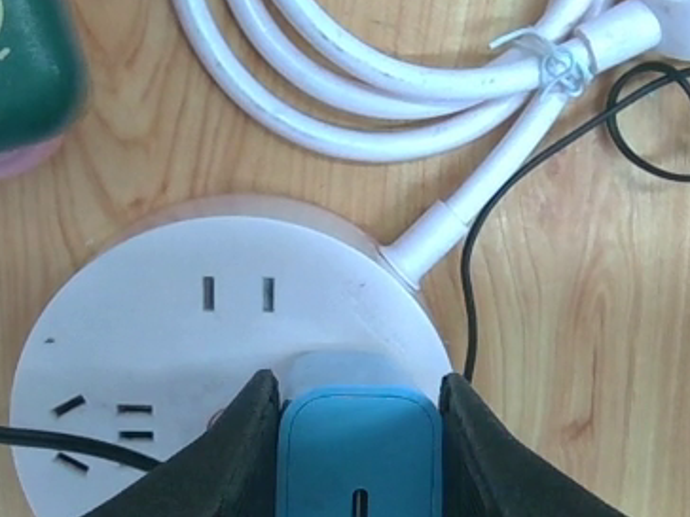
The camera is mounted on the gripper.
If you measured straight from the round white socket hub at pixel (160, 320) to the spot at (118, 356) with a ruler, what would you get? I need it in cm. The straight-line distance between the round white socket hub at pixel (160, 320) and the spot at (118, 356) is 1.2 centimetres.
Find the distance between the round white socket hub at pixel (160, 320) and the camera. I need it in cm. The distance between the camera and the round white socket hub at pixel (160, 320) comes out to 17.5 centimetres.
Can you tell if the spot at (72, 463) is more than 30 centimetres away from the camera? no
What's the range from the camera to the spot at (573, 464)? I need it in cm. The spot at (573, 464) appears at a camera distance of 22.0 centimetres.
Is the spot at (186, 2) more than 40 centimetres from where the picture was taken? no
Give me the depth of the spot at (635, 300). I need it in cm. The camera sees the spot at (635, 300) at a depth of 21.0 centimetres.
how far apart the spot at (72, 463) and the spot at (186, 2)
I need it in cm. In the real scene, the spot at (72, 463) and the spot at (186, 2) are separated by 10.5 centimetres, point to point.
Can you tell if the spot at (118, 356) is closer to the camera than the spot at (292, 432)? no
